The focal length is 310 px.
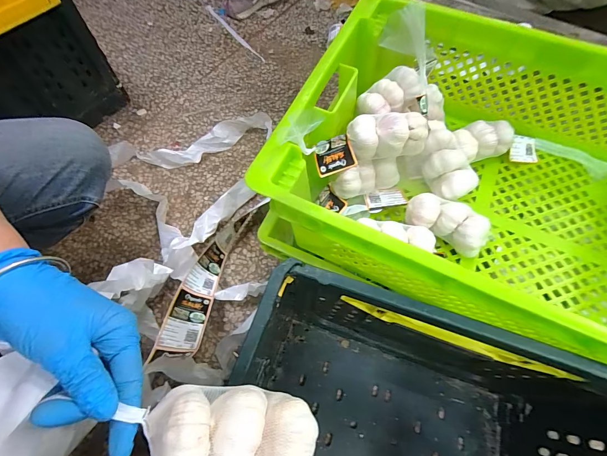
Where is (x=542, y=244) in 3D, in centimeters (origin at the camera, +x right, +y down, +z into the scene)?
(36.3, 2.3, 50.1)

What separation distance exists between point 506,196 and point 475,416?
0.355 meters

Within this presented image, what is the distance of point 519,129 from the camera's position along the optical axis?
565 millimetres

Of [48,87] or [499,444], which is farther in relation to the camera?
[48,87]

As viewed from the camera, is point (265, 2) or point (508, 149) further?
point (265, 2)

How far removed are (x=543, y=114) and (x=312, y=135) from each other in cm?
39.7

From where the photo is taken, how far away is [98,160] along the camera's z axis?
0.452 m

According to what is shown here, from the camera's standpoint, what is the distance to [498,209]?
52.1 cm

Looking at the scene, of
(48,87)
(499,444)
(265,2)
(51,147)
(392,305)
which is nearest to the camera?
(392,305)

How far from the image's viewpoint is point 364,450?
0.499 m

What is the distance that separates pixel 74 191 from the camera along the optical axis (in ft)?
1.383

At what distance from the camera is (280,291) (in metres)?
0.330

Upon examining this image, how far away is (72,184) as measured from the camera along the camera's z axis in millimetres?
419

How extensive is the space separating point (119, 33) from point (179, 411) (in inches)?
46.67

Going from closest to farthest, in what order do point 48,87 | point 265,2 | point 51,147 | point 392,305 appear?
point 392,305, point 51,147, point 48,87, point 265,2

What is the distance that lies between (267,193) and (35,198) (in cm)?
31.6

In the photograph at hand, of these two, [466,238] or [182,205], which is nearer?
[466,238]

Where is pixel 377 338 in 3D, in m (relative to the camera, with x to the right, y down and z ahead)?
(0.119, 0.181, 0.527)

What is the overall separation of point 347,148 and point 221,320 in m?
0.373

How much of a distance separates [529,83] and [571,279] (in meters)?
0.302

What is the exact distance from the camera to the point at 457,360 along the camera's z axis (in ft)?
1.649

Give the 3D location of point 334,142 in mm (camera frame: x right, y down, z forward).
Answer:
(42, -121, 439)

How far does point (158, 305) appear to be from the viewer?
1.878 feet
